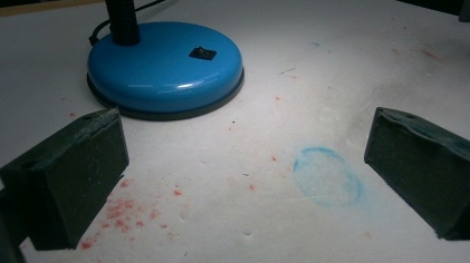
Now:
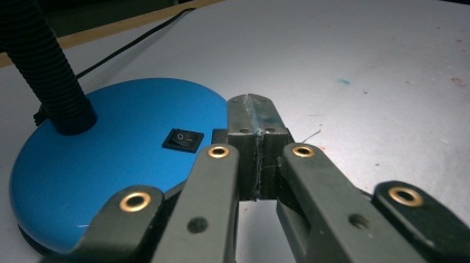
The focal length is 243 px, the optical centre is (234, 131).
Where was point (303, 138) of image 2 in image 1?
[281, 71]
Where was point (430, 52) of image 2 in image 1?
[382, 33]
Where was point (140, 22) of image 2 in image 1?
out of view
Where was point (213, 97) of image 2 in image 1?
[222, 36]
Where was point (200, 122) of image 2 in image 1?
[213, 47]
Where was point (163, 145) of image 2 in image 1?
[190, 55]
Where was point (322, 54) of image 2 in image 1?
[302, 26]
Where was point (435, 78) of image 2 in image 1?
[381, 48]
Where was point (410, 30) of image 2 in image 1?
[371, 18]
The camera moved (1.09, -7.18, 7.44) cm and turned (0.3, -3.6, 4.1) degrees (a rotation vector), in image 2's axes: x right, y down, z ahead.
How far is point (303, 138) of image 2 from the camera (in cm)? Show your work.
Match in image 1: (281, 71)
Lens distortion: small
Corrected for the turn = (281, 71) rotated by (-0.3, 3.6, -4.1) degrees = (293, 68)
Parallax in y = 68 - 138 = -70 px
Pixels from centre = 68 - 131 = -63 px
Depth = (focal length * move down - pixels from centre * move ahead) / parallax = (243 * (-7.18) - (-63) * 7.44) / (-70) = (-1744.74 - (-468.72)) / (-70) = -1276.02 / (-70) = 18.2 cm
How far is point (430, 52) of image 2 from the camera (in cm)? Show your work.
Match in image 1: (382, 33)
Lens distortion: small
Corrected for the turn = (382, 33) rotated by (-0.3, 3.6, -4.1) degrees = (396, 19)
Parallax in x = 396 - 430 = -34 px
Pixels from centre = 396 - 234 = 162 px
Depth = (focal length * move right - pixels from centre * move ahead) / parallax = (243 * 1.09 - 162 * 7.44) / (-34) = (264.87 - 1205.28) / (-34) = -940.41 / (-34) = 27.7 cm
